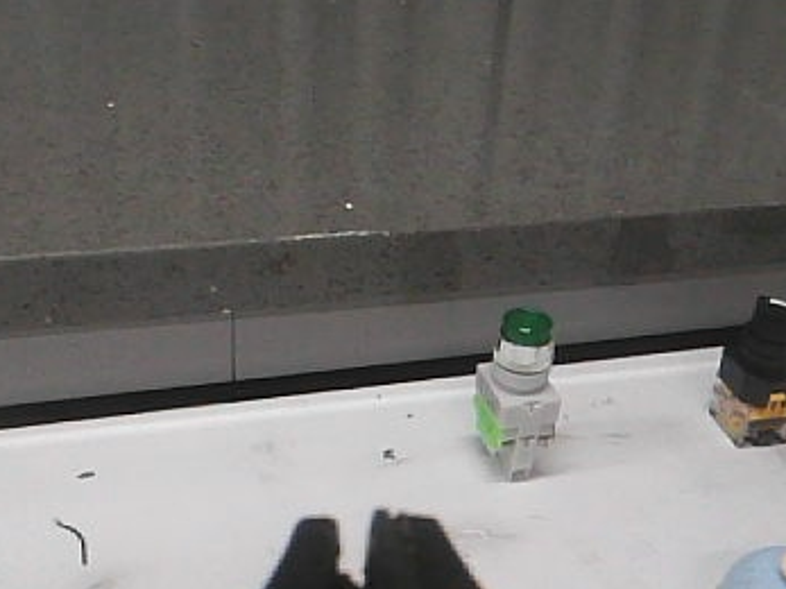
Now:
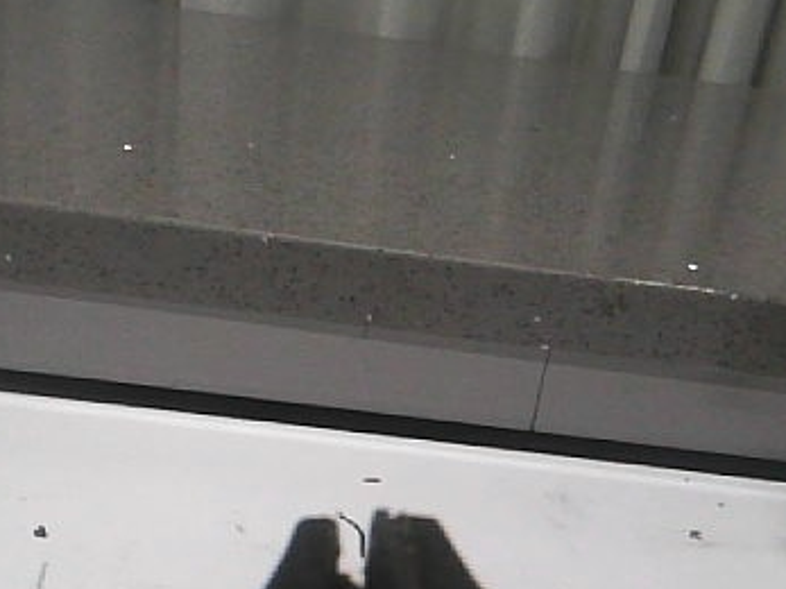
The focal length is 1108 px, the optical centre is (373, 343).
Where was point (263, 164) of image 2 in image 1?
out of view
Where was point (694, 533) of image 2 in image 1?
[387, 453]
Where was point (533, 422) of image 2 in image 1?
[233, 373]
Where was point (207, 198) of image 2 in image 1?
out of view
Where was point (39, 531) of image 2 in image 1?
out of view
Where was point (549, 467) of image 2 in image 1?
[254, 415]
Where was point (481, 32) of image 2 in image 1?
out of view
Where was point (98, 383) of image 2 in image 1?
out of view
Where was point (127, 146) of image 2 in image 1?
out of view
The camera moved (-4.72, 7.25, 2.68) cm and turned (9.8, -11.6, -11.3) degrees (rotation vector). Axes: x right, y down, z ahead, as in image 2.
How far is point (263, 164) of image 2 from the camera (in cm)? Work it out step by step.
Match in image 1: out of view, so can't triangulate
Estimated depth ≈ 60.1 cm
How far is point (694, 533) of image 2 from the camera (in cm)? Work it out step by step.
Match in image 1: (387, 453)
Lens distortion: small
Without the rotation = (387, 453) rotated by (-9.8, 11.6, 11.3) degrees = (576, 677)
Disparity in y = 677 − 533 = 144 px
Pixels from centre = 677 − 343 = 334 px
Depth = (focal length × move down − pixels from centre × move ahead) / disparity = (1108 × 7.25 − 334 × 2.68) / 144 = (8033 − 895.12) / 144 = 7137.88 / 144 = 49.6 cm
